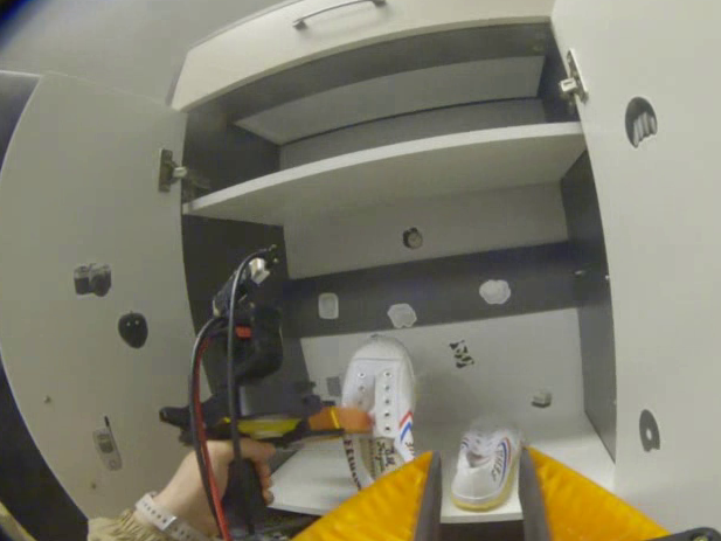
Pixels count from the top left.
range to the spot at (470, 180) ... 0.519 m
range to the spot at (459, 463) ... 0.397 m
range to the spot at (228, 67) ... 0.439 m
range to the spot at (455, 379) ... 0.607 m
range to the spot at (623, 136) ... 0.197 m
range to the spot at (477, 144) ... 0.360 m
